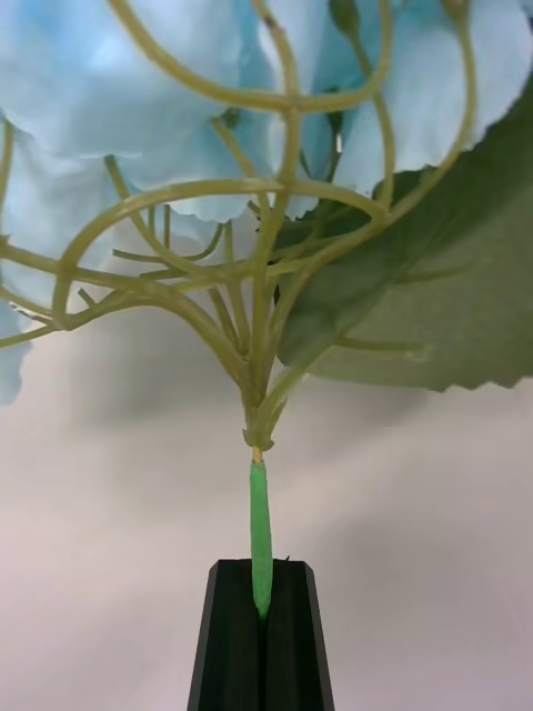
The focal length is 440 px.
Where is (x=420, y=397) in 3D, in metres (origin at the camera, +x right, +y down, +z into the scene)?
(0.061, 0.016, 0.169)

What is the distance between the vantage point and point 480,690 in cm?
17.5

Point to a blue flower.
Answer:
(146, 100)

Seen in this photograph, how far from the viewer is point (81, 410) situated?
0.541 ft

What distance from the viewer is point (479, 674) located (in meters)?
0.175

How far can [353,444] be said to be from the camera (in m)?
0.169

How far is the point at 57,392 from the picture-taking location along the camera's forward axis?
0.164 meters

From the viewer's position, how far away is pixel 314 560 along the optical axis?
17.0 cm

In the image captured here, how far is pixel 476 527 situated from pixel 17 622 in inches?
7.26

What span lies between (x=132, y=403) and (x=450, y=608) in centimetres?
15.0

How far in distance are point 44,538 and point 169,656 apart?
2.66 inches

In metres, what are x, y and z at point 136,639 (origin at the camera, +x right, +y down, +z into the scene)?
(-0.050, 0.112, 0.169)

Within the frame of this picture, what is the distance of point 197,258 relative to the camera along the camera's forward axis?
0.543 feet

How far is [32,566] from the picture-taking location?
0.167 m

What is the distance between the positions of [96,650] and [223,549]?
64mm
